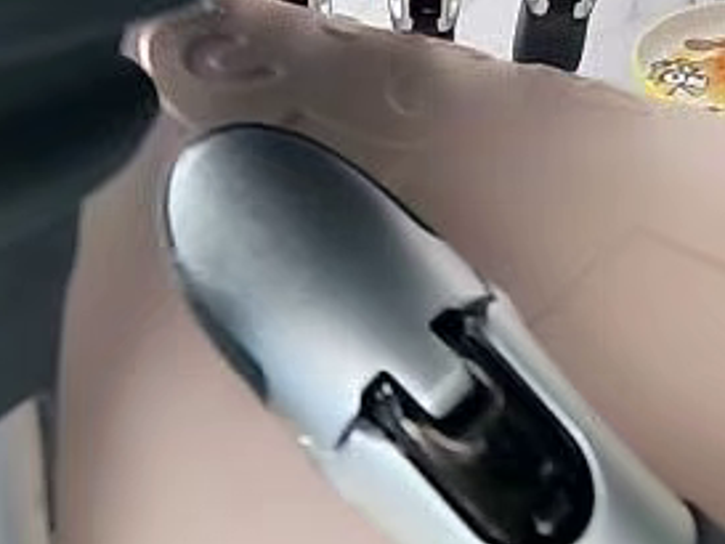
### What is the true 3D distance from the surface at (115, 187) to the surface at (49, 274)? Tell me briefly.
About 3.5 cm.

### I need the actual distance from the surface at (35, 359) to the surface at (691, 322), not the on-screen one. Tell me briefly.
Somewhere around 8.7 cm.

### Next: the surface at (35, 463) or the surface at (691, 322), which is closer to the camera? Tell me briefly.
The surface at (35, 463) is closer to the camera.

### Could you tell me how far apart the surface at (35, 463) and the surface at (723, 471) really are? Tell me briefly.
I get 8.7 cm.

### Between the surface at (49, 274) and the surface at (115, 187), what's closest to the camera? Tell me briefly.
The surface at (49, 274) is closer.

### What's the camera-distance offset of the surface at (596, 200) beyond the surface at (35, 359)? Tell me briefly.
Estimated 5.1 cm.

